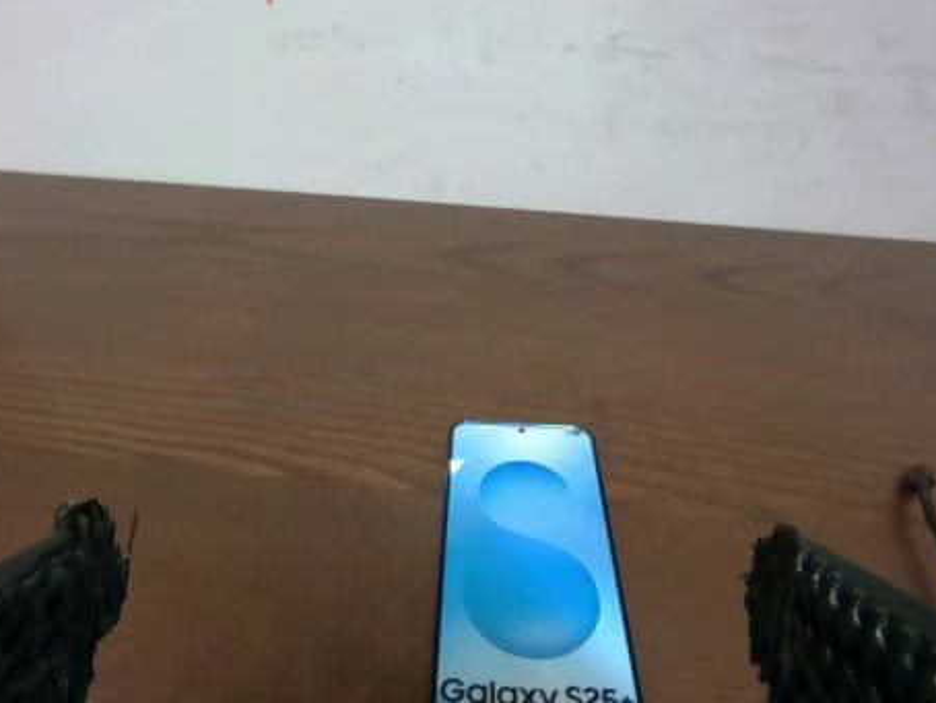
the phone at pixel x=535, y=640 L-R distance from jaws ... right 3.8 centimetres
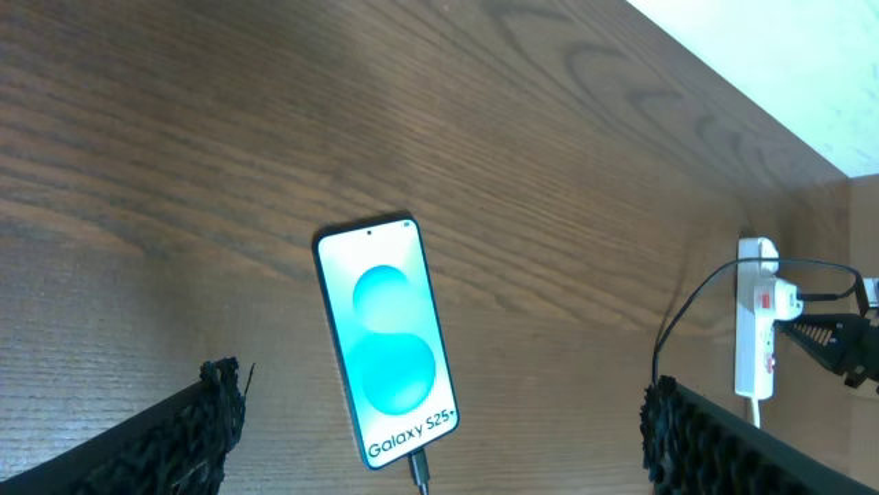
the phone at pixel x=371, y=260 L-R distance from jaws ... left 4.7 centimetres
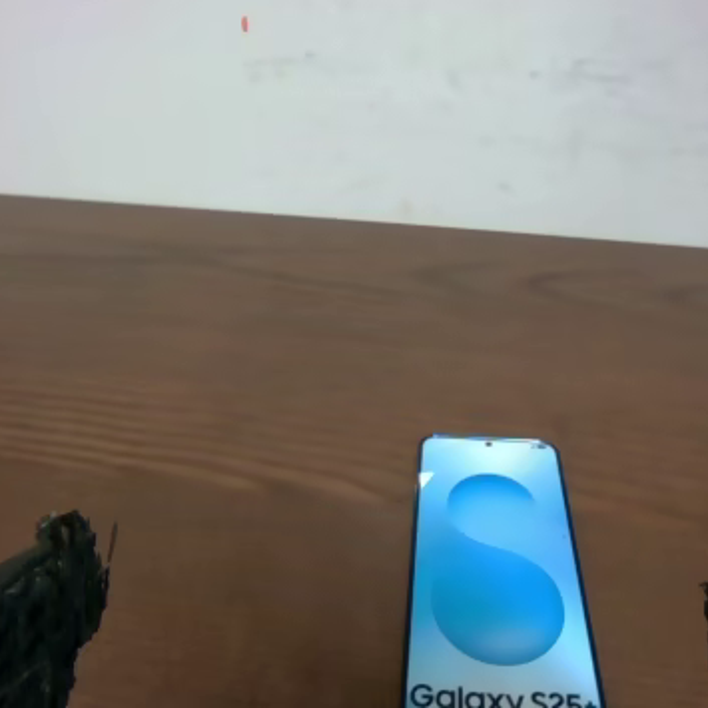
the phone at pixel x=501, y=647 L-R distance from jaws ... right 3.8 centimetres
